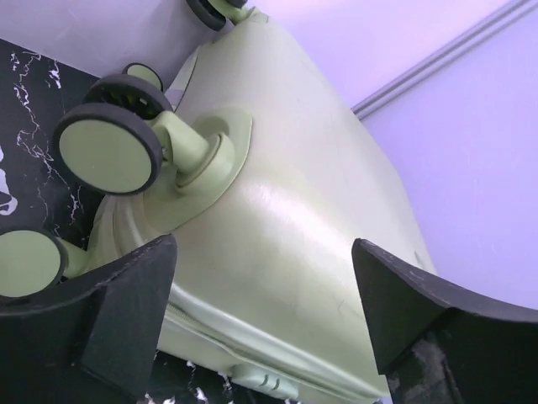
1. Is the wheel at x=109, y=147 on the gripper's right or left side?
It's left for the wheel at x=109, y=147.
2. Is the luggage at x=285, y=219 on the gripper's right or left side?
It's right for the luggage at x=285, y=219.
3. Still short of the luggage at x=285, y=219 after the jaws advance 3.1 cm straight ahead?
yep
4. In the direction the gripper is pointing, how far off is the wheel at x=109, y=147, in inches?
2.1 in along the approach axis.
